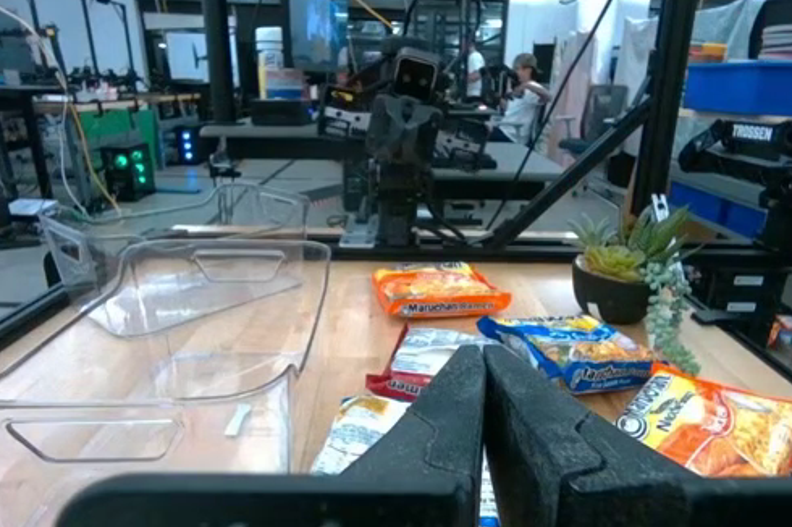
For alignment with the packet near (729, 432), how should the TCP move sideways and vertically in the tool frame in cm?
Go 18.0 cm right and 14.9 cm down.
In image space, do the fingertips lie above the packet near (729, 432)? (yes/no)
Yes.
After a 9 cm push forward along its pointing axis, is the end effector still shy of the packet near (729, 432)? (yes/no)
yes
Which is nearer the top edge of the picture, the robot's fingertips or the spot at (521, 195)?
The spot at (521, 195) is nearer the top of the picture than the robot's fingertips.
